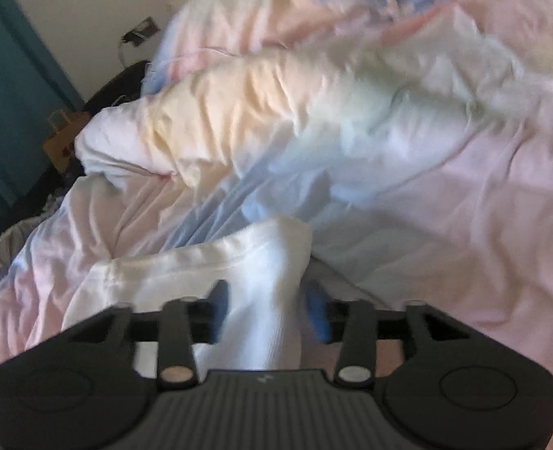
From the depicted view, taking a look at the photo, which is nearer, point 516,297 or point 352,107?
point 516,297

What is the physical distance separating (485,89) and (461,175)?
0.099 m

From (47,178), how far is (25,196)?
0.523 ft

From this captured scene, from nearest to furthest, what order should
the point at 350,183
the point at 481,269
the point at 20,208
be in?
the point at 481,269 < the point at 350,183 < the point at 20,208

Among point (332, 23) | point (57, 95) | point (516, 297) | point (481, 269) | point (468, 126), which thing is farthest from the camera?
point (57, 95)

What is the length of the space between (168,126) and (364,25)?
13.49 inches

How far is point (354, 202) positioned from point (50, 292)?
359 mm

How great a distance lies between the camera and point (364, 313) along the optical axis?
86 mm

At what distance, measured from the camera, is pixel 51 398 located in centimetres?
4.1

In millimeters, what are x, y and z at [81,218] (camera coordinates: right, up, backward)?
(-277, 7, -371)

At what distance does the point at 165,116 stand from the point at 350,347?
1.292 feet

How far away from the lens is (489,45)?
24.8 centimetres

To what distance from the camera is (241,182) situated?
1.034ft

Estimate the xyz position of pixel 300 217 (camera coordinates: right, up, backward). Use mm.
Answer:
(19, 6, -247)

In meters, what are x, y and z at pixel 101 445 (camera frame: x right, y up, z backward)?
(-0.028, -0.037, -0.034)

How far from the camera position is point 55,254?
1.143 ft

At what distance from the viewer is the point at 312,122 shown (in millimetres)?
280

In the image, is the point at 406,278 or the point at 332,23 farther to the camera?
the point at 332,23

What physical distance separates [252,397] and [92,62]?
1.804 meters

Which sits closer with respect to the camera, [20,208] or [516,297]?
[516,297]

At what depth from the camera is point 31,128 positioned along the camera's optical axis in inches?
46.93

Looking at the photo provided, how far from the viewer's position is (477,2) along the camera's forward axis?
0.315m

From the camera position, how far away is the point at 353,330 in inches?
3.03
